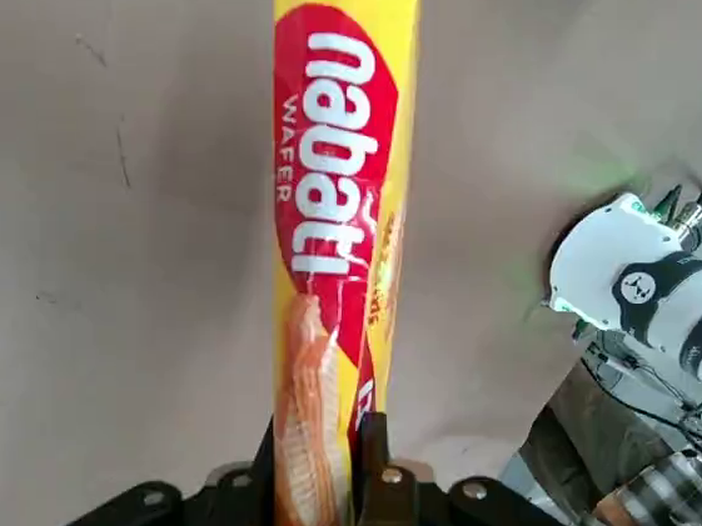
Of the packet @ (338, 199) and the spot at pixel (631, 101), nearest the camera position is the packet @ (338, 199).
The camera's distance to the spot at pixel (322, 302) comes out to 10.2 centimeters.
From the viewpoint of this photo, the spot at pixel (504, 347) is 71.2 centimeters away.
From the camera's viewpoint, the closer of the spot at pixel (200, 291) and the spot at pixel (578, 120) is the spot at pixel (200, 291).
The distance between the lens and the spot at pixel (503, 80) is 46.7 centimeters.
